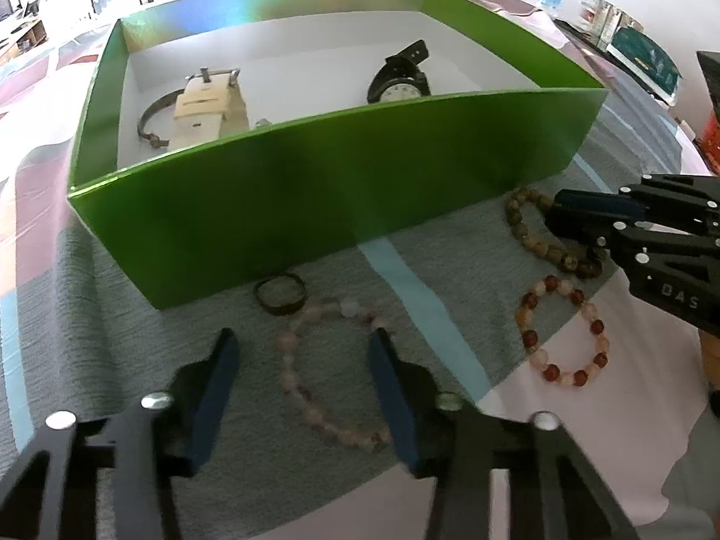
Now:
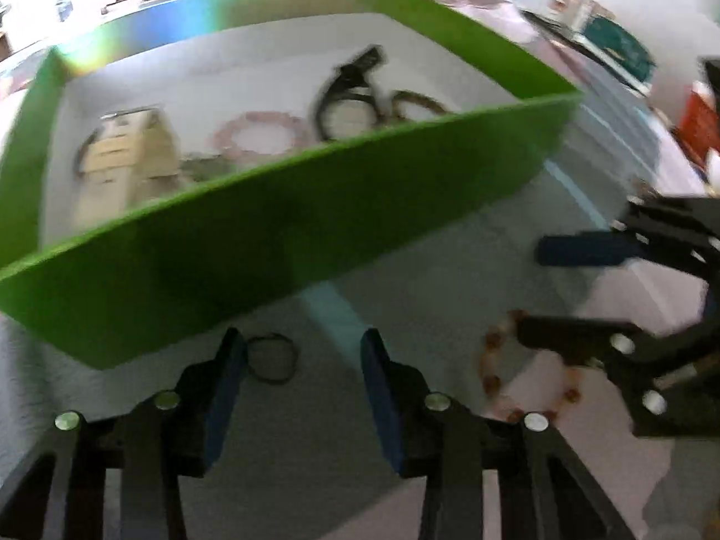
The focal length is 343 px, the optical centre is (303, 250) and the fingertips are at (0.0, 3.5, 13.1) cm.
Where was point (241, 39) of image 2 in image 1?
[292, 28]
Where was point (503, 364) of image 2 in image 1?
[539, 321]
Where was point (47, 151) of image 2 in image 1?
[119, 109]
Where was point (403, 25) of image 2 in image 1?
[443, 23]
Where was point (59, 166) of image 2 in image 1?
[126, 129]
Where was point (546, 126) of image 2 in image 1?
[572, 114]
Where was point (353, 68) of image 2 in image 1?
[399, 59]
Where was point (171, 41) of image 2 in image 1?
[228, 25]
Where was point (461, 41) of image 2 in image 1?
[496, 39]
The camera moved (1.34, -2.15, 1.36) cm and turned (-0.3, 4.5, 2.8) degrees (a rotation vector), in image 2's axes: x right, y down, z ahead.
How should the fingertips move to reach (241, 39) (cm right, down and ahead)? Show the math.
Match in image 1: (292, 28)
Lens distortion: too large to triangulate
Depth ≈ 22.4 cm
Right of the camera ≈ -4.8 cm
Down from the camera ≈ -16.2 cm
Offset = (right, down, depth) - fingertips = (-4.8, -16.2, 22.4) - (0.0, 3.5, 13.1) = (-4.8, -19.7, 9.3) cm
Would the fingertips close on that exact spot? no
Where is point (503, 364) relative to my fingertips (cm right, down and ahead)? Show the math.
Match in image 1: (539, 321)
Lens distortion: too large to triangulate
Depth ≈ 12.3 cm
Right of the camera ≈ 8.6 cm
Down from the camera ≈ 4.9 cm
Offset = (right, down, depth) - fingertips = (8.6, 4.9, 12.3) - (0.0, 3.5, 13.1) = (8.6, 1.4, -0.8) cm
Would the fingertips close on that exact spot? no
